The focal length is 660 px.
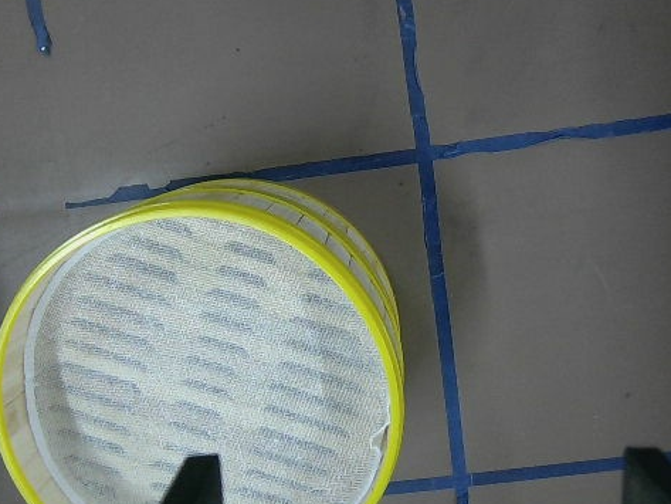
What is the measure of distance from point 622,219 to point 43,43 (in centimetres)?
40.7

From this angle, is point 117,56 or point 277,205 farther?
point 117,56

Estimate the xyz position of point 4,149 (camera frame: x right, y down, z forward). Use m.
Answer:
(-0.227, -0.070, 0.462)

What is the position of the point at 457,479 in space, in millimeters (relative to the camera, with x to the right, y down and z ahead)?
(89, 166, 485)

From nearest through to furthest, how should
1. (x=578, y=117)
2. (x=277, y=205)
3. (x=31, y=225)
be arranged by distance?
(x=277, y=205)
(x=578, y=117)
(x=31, y=225)

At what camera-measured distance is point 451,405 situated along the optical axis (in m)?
0.474

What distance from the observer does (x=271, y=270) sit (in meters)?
0.366

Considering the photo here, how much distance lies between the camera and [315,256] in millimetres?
325

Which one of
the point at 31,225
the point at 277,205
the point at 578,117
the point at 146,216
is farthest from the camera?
the point at 31,225

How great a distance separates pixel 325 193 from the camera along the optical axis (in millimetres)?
450

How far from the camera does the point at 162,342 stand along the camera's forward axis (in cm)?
38.8

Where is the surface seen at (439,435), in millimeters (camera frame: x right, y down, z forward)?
(75, 132, 479)

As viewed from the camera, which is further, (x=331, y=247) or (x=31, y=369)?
(x=31, y=369)

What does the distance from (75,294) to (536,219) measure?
294mm

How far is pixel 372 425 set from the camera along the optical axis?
1.241 ft

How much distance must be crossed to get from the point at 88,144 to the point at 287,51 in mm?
150

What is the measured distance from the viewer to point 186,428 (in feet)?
1.307

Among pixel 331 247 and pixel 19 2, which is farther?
pixel 19 2

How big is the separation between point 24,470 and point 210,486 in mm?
304

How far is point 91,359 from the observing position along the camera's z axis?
39.3 cm

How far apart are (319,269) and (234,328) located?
65 mm

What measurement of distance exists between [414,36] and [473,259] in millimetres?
155

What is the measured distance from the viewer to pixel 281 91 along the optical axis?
44.0 cm
